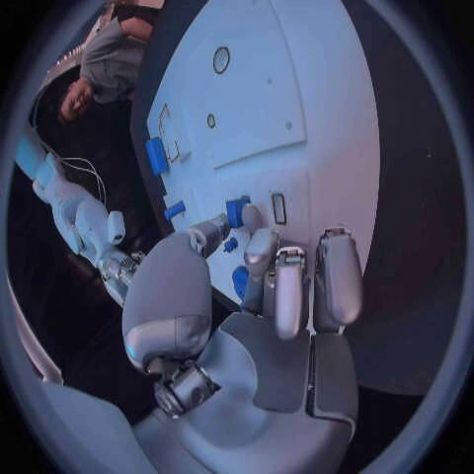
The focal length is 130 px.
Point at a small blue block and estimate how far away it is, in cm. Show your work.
Pixel: (157, 155)
Edge pixels: (152, 138), (161, 172)
Size in the image = √((161 - 152)² + (172 - 138)²) = 35 px
Real size ≈ 5.6 cm
Depth = focal length × real size / size in the image = 130 × 5.6 / 35 = 20.8 cm
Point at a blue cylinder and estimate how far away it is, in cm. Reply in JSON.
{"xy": [178, 207], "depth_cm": 21.8}
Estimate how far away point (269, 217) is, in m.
0.12
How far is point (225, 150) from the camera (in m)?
0.12
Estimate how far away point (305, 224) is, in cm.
10.0
